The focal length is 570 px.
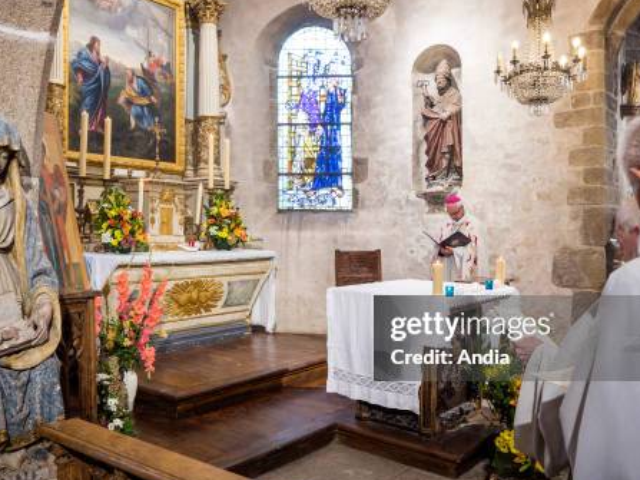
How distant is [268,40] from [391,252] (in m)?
3.69

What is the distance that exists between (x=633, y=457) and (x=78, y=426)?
144 centimetres

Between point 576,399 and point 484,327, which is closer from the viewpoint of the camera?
point 576,399

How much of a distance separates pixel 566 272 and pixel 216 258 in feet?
13.1

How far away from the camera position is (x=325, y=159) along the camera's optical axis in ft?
27.7

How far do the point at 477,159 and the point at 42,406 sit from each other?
633 centimetres

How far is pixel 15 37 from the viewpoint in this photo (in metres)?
2.14

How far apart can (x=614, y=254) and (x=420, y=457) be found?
4180 millimetres

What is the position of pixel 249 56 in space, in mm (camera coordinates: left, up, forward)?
(1046, 2724, 8363)

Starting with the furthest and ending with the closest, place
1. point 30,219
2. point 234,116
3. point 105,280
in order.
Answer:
point 234,116, point 105,280, point 30,219

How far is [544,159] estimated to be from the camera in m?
6.80

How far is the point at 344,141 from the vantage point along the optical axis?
8.43 metres

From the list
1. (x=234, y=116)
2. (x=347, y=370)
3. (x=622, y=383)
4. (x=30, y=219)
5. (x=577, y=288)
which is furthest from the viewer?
(x=234, y=116)

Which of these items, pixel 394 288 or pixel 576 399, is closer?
pixel 576 399

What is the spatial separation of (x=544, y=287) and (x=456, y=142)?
83.4 inches

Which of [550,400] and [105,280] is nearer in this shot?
[550,400]

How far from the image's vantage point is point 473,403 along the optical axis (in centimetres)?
455

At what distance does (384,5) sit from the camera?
4317 millimetres

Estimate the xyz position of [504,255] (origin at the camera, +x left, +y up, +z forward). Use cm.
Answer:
(-227, -19, 709)

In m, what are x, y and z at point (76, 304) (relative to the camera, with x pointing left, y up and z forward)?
(1.22, -0.32, 2.77)

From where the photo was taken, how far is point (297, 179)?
27.7 feet

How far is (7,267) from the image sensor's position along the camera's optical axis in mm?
1975

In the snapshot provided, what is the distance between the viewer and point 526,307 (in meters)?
6.85
